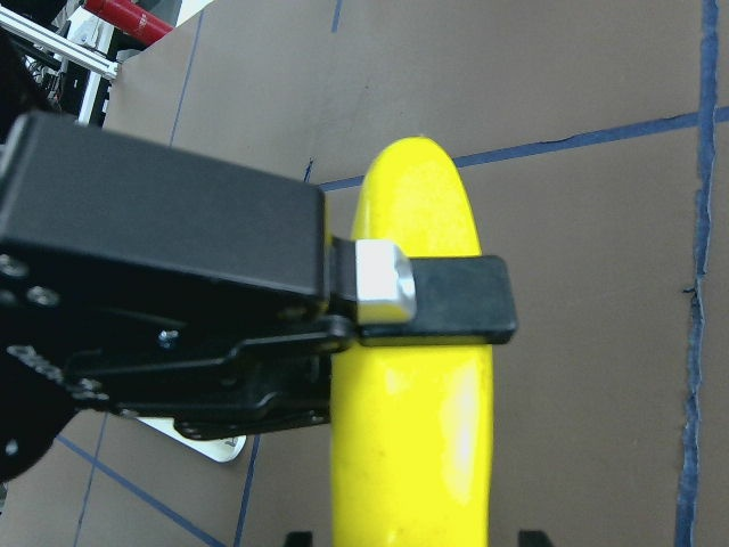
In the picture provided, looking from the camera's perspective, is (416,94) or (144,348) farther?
(416,94)

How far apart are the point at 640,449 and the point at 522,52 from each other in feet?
1.042

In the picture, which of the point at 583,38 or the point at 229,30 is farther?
the point at 229,30

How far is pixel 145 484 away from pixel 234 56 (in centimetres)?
63.5

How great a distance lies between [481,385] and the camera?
0.397 ft

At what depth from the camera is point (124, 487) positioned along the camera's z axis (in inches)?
28.61

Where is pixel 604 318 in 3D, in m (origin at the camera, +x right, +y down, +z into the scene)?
(0.155, 0.030, 0.343)

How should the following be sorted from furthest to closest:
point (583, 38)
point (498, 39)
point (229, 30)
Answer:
point (229, 30)
point (498, 39)
point (583, 38)

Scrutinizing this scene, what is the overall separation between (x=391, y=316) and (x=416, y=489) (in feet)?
0.123

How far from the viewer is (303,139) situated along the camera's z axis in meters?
0.635

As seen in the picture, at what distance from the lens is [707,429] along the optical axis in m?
0.290

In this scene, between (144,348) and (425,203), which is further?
(425,203)

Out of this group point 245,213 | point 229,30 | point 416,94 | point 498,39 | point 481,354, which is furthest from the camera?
point 229,30

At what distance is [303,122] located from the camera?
64.4 centimetres

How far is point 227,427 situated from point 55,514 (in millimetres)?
925

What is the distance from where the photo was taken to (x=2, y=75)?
12.0 cm

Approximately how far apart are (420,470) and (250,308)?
5.1 centimetres

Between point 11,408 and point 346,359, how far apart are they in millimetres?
85

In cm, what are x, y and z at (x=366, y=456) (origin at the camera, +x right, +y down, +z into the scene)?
(0.0, 4.1, 11.8)

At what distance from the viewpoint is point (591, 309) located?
350 millimetres

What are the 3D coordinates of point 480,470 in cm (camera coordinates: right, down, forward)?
(2.5, 4.4, 11.6)

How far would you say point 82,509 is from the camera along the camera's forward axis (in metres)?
0.801

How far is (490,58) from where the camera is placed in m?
0.462
